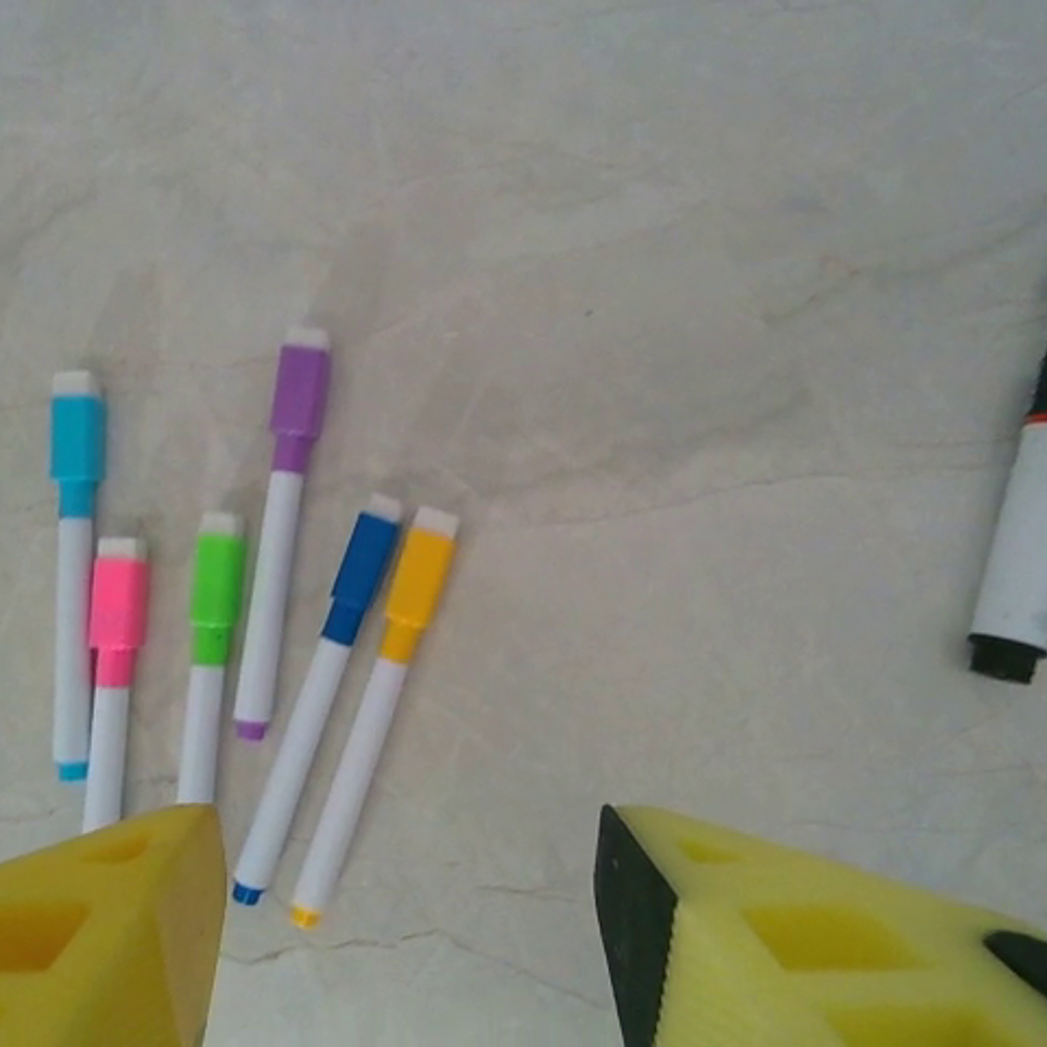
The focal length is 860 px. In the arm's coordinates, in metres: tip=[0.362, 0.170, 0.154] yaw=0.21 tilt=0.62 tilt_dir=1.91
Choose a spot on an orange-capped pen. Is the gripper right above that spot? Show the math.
Orange-capped pen: pixel (369, 723)
Where the gripper would land: (458, 737)
Error right in the image: about -0.023 m
Error up in the image: about 0.004 m
Image right, in the arm's axes = (cos(yaw), sin(yaw)) = (cos(0.21), sin(0.21)) = (0.978, 0.208)
Image up, in the arm's axes = (-sin(yaw), cos(yaw)) = (-0.208, 0.978)
Move = error right * image right + error up * image up = -0.023 * (0.978, 0.208) + 0.004 * (-0.208, 0.978) = (-0.023, -0.001) m
New position = tip + move = (0.362, 0.170) + (-0.023, -0.001) = (0.339, 0.169) m
Distance to move = sqrt((-0.023)^2 + (-0.001)^2) = 0.023 m
Lined up (within 0.02 m)? 0.023 >= 0.02, so no
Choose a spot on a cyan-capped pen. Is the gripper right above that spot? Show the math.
Cyan-capped pen: pixel (75, 592)
Where the gripper would land: (458, 737)
Error right in the image: about -0.105 m
Error up in the image: about 0.040 m
Image right, in the arm's axes = (cos(yaw), sin(yaw)) = (cos(0.21), sin(0.21)) = (0.978, 0.208)
Image up, in the arm's axes = (-sin(yaw), cos(yaw)) = (-0.208, 0.978)
Move = error right * image right + error up * image up = -0.105 * (0.978, 0.208) + 0.040 * (-0.208, 0.978) = (-0.111, 0.017) m
New position = tip + move = (0.362, 0.170) + (-0.111, 0.017) = (0.251, 0.187) m
Distance to move = sqrt((-0.111)^2 + 0.017^2) = 0.112 m
Lined up (within 0.02 m)? 0.112 >= 0.02, so no
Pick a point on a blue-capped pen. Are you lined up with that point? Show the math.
Blue-capped pen: pixel (323, 699)
Where the gripper would land: (458, 737)
Error right in the image: about -0.035 m
Error up in the image: about 0.010 m
Image right, in the arm's axes = (cos(yaw), sin(yaw)) = (cos(0.21), sin(0.21)) = (0.978, 0.208)
Image up, in the arm's axes = (-sin(yaw), cos(yaw)) = (-0.208, 0.978)
Move = error right * image right + error up * image up = -0.035 * (0.978, 0.208) + 0.010 * (-0.208, 0.978) = (-0.036, 0.003) m
New position = tip + move = (0.362, 0.170) + (-0.036, 0.003) = (0.326, 0.173) m
Distance to move = sqrt((-0.036)^2 + 0.003^2) = 0.036 m
Lined up (within 0.02 m)? 0.036 >= 0.02, so no
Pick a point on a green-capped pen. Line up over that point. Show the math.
Green-capped pen: pixel (208, 657)
Where the gripper would land: (458, 737)
Error right in the image: about -0.066 m
Error up in the image: about 0.021 m
Image right, in the arm's axes = (cos(yaw), sin(yaw)) = (cos(0.21), sin(0.21)) = (0.978, 0.208)
Image up, in the arm's axes = (-sin(yaw), cos(yaw)) = (-0.208, 0.978)
Move = error right * image right + error up * image up = -0.066 * (0.978, 0.208) + 0.021 * (-0.208, 0.978) = (-0.069, 0.007) m
New position = tip + move = (0.362, 0.170) + (-0.069, 0.007) = (0.293, 0.177) m
Distance to move = sqrt((-0.069)^2 + 0.007^2) = 0.069 m
Lined up to begin with (within 0.02 m)? 0.069 >= 0.02, so no
